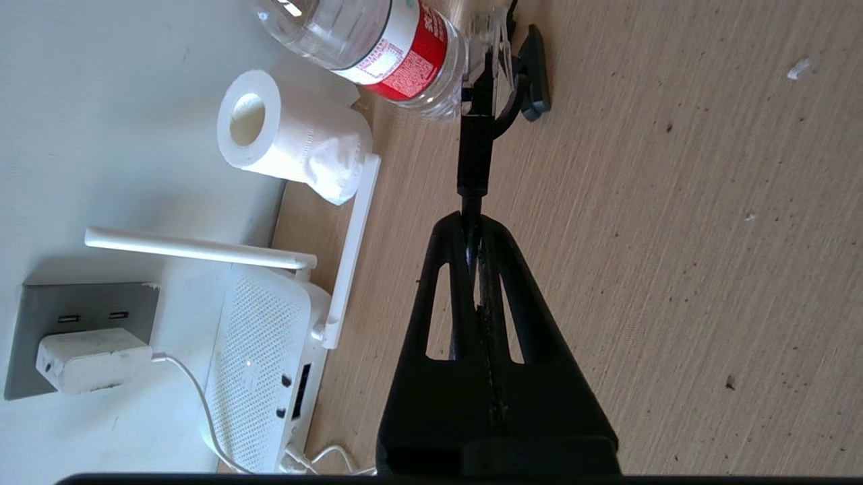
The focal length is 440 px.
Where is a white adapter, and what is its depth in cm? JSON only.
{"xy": [87, 358], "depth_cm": 32.7}
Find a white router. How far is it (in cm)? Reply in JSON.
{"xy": [259, 357], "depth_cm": 43.5}
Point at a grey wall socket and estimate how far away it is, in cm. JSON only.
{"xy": [40, 317], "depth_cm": 33.1}
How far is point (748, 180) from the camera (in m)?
0.248
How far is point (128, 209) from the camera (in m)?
0.359
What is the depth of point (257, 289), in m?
0.438
